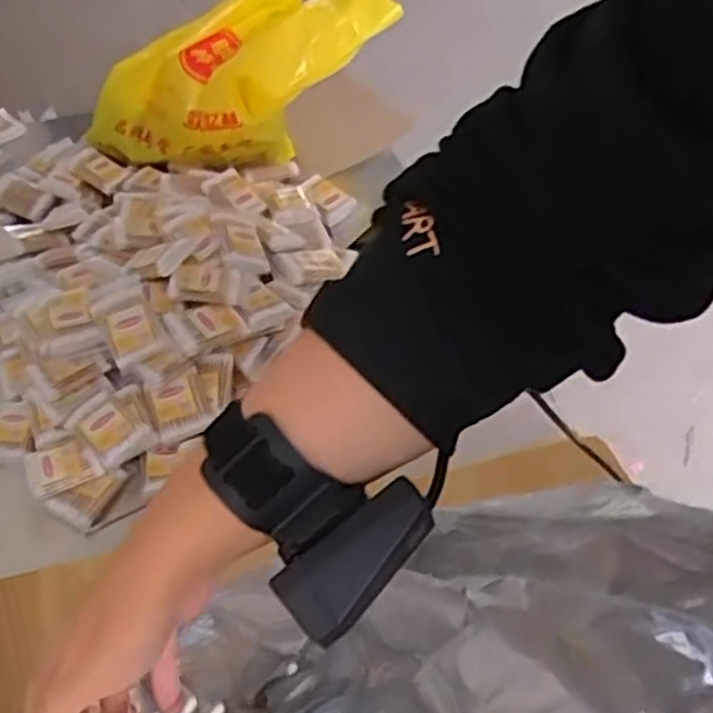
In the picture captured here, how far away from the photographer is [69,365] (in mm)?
764

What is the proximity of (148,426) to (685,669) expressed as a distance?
20.11 inches

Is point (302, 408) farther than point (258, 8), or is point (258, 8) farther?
point (258, 8)

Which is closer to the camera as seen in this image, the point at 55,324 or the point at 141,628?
the point at 141,628

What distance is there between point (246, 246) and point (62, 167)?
0.382 metres

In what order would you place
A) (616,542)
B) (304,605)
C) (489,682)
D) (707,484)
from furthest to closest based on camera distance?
1. (707,484)
2. (616,542)
3. (489,682)
4. (304,605)

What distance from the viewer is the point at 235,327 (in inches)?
31.58

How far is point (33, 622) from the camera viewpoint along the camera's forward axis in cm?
58.0

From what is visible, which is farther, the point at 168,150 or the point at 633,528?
the point at 168,150

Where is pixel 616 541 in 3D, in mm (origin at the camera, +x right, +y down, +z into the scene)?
(150, 109, 475)

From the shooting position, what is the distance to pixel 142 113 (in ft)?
3.445

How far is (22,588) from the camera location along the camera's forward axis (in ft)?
1.969

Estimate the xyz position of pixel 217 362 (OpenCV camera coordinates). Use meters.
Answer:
(-0.148, 0.007, 0.802)

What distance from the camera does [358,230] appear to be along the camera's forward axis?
104.8 centimetres

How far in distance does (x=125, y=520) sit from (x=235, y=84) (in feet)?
1.864

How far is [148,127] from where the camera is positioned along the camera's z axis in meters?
1.056

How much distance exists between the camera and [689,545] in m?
0.482

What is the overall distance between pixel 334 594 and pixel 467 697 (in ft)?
0.414

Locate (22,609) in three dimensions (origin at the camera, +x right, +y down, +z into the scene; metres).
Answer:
(-0.273, 0.207, 0.587)

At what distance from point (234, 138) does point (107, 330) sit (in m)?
0.416

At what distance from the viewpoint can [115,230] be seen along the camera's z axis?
0.908 meters

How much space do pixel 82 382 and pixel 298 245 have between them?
31.9cm

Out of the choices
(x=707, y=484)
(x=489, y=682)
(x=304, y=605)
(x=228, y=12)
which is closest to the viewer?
(x=304, y=605)
